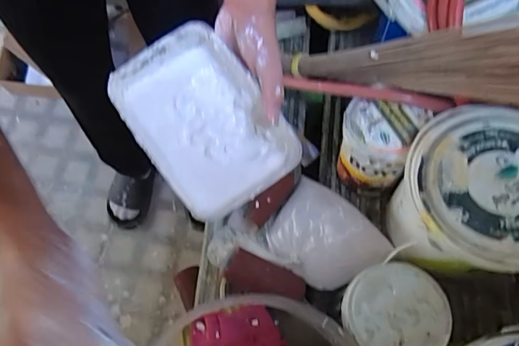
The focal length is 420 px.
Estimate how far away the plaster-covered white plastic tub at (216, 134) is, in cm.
39.4
